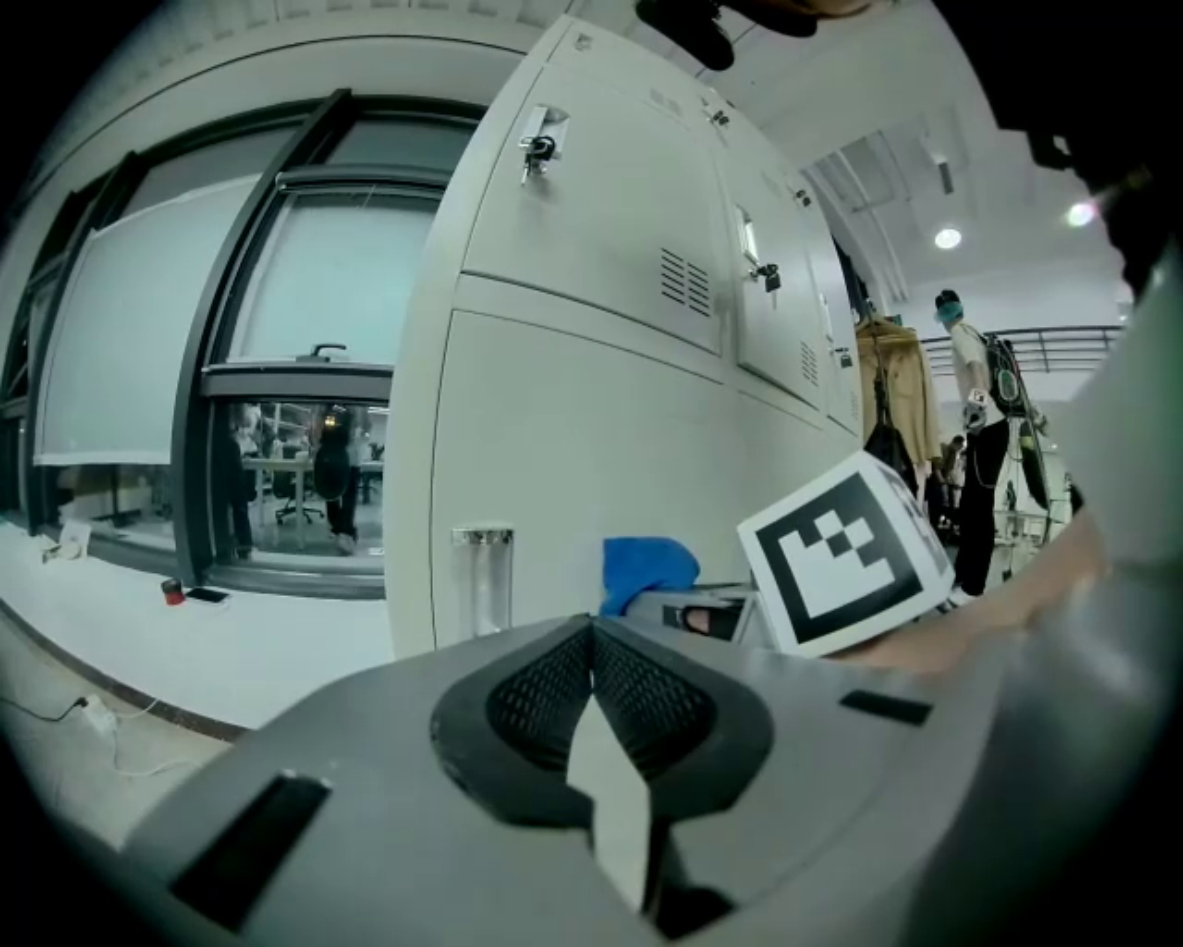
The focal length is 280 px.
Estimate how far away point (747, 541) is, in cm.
11.4
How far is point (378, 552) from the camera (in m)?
0.814
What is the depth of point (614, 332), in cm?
21.5
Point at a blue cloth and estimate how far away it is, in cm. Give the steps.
Pixel: (638, 563)
Opposite edges: (603, 576), (697, 576)
Apparent span = 697 − 603 = 94 px
Actual span ≈ 7.4 cm
Depth = focal length × actual span ÷ apparent span = 280 × 7.4 ÷ 94 = 22.0 cm
